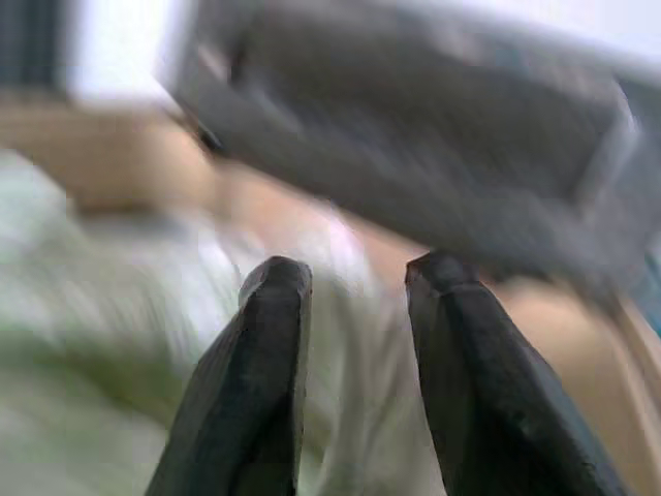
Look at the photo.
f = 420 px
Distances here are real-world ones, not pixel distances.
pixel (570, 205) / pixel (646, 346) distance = 0.105 m
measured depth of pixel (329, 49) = 0.355 m
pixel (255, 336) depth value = 0.064 m
